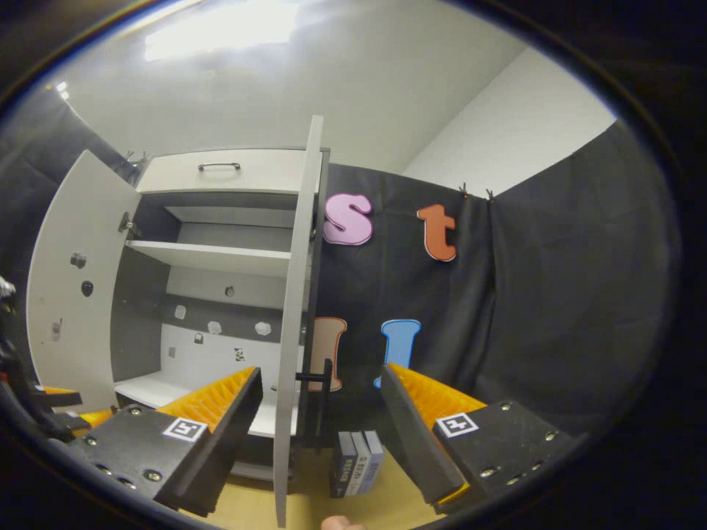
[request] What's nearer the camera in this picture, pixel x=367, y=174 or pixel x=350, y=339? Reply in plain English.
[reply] Between pixel x=367, y=174 and pixel x=350, y=339, the one that comes first in depth is pixel x=350, y=339.
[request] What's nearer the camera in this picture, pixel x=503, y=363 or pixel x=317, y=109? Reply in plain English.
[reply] Between pixel x=503, y=363 and pixel x=317, y=109, the one that comes first in depth is pixel x=503, y=363.
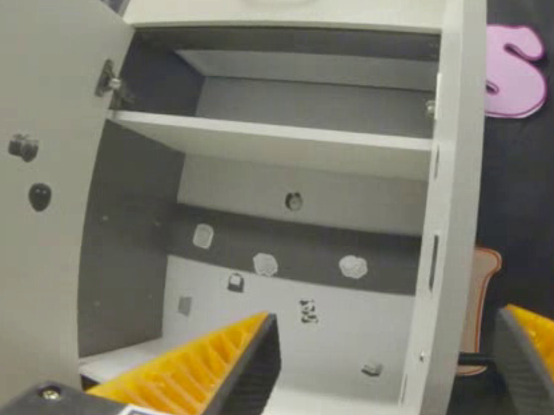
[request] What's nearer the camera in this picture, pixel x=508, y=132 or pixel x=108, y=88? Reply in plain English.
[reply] Between pixel x=508, y=132 and pixel x=108, y=88, the one that comes first in depth is pixel x=108, y=88.
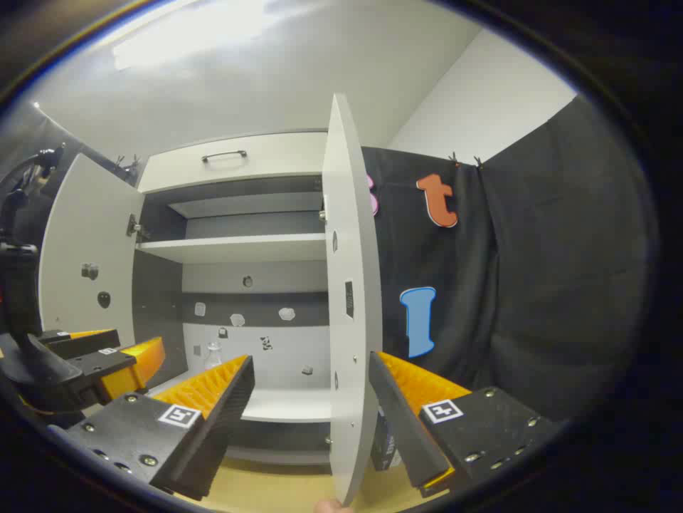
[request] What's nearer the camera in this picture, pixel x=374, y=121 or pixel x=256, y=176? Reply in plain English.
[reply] Between pixel x=374, y=121 and pixel x=256, y=176, the one that comes first in depth is pixel x=256, y=176.
